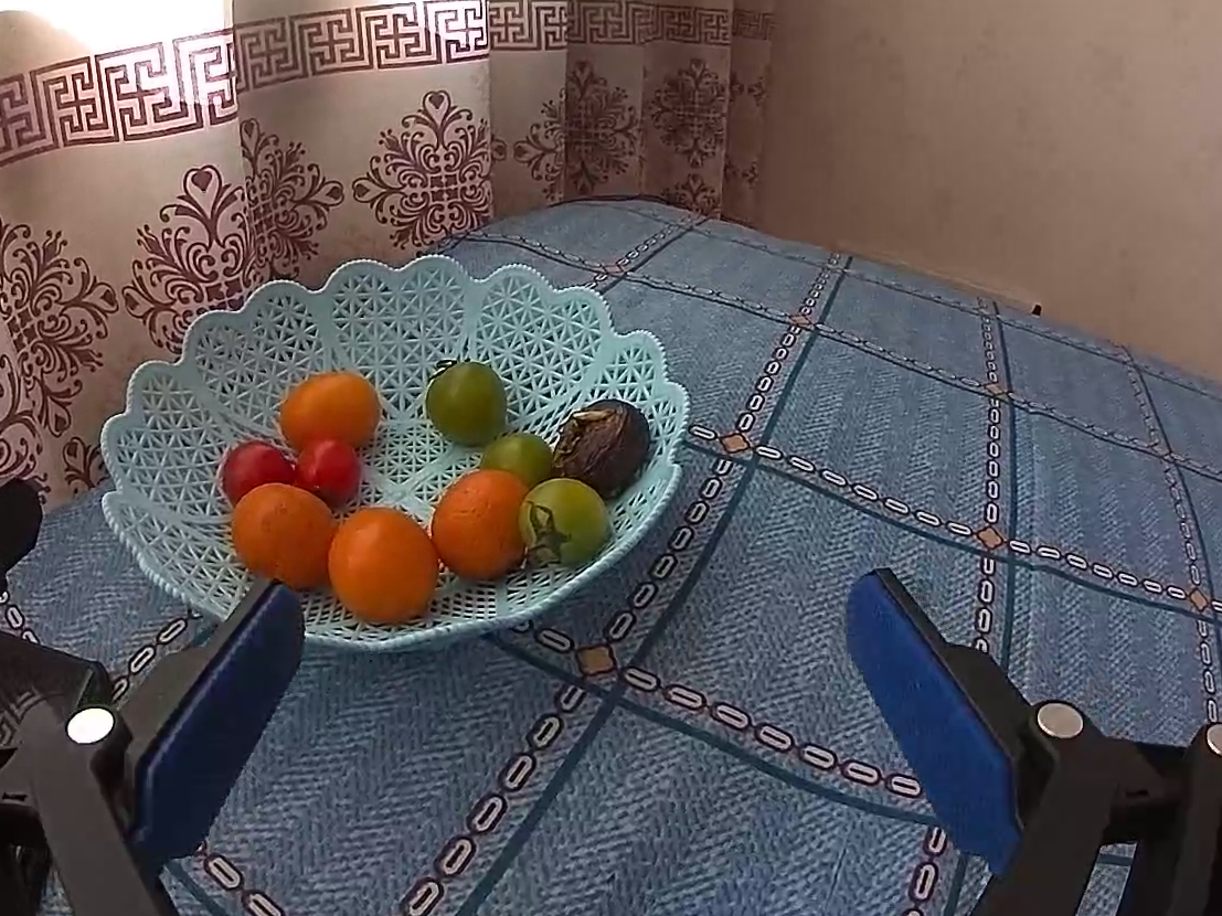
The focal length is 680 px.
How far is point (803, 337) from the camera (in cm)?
38.0
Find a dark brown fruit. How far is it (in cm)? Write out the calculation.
Location: (602, 447)
Edges: (563, 426), (644, 464)
Span in pixels = sqrt((644 - 563)^2 + (464 - 426)^2) = 89 px
True span ≈ 3.2 cm
Distance from the camera = focal length * true span / span in pixels = 680 * 3.2 / 89 = 24.4 cm
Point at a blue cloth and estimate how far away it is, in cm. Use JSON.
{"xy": [650, 810], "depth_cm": 16.5}
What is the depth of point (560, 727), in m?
0.189
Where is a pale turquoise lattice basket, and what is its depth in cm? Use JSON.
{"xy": [388, 322], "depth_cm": 32.5}
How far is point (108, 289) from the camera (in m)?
0.335
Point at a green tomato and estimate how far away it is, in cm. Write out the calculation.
Location: (565, 526)
Edges: (520, 526), (609, 518)
Span in pixels = sqrt((609 - 520)^2 + (526 - 518)^2) = 89 px
True span ≈ 2.8 cm
Distance from the camera = focal length * true span / span in pixels = 680 * 2.8 / 89 = 21.4 cm
